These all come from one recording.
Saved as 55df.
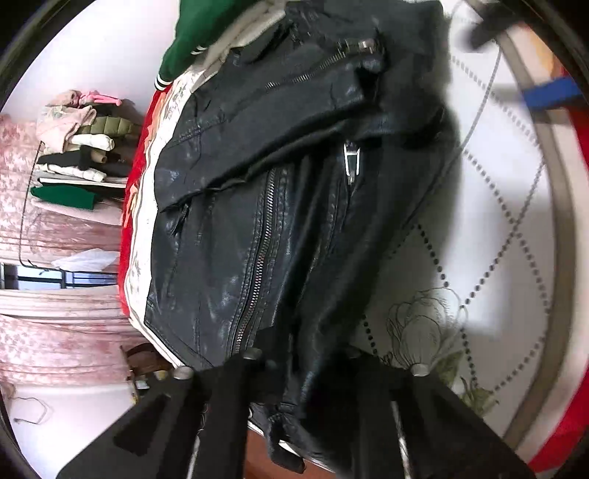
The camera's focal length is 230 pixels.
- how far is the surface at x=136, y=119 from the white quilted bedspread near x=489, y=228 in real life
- around 96.2 in
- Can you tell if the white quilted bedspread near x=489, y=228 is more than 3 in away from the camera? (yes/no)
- yes
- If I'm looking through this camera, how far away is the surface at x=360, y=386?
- around 2.5 in
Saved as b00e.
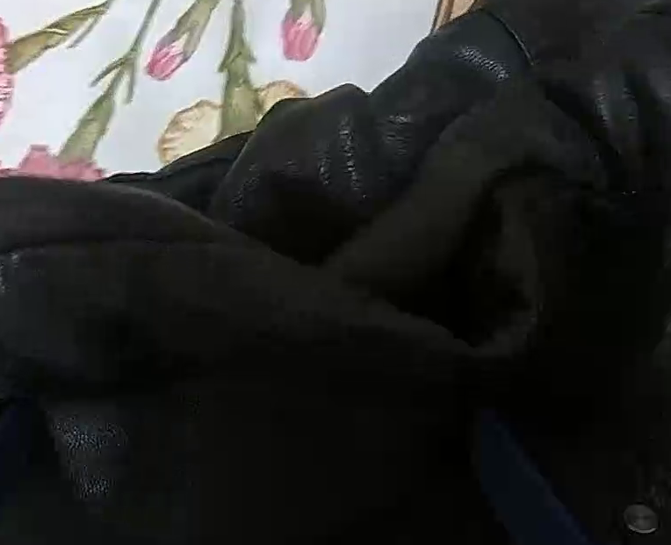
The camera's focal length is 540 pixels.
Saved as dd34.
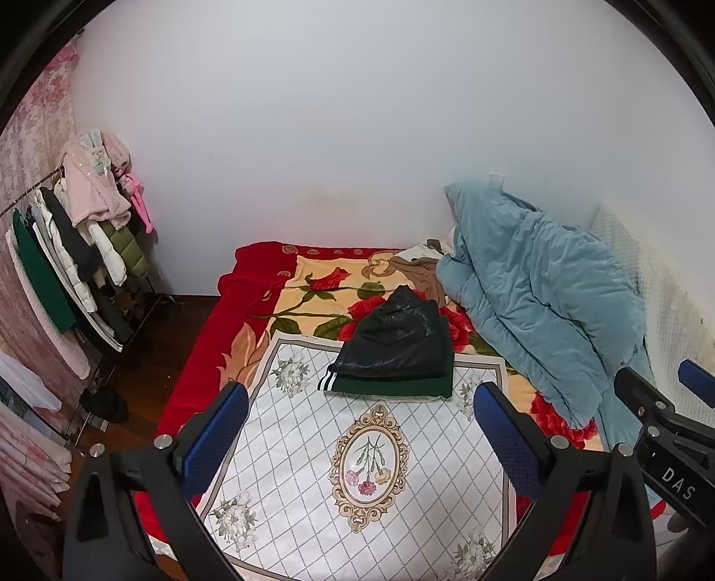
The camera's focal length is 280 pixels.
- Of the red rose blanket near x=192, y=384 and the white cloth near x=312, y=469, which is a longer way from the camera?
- the red rose blanket
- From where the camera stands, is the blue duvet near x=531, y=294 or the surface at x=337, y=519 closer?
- the surface at x=337, y=519
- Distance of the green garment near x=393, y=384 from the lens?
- around 29.4 in
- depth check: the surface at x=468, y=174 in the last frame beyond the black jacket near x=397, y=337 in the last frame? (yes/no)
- yes
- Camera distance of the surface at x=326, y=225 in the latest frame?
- around 54.9 in
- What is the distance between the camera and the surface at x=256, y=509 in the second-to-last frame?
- around 3.7 in
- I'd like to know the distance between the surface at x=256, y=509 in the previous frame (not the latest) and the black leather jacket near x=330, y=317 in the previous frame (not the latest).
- around 1.5 in
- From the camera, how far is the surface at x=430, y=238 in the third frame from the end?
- around 4.7 in
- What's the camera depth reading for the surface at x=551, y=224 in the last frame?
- around 32.9 in
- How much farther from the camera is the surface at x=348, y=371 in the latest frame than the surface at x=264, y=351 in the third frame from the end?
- 25.2 in
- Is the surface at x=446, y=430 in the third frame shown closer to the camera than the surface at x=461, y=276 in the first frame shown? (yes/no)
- no
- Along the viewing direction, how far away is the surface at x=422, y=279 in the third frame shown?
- around 47.6 in
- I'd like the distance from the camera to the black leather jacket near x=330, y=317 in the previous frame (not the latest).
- around 3.7 in
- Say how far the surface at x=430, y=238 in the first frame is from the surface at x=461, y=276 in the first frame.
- around 1.2 in
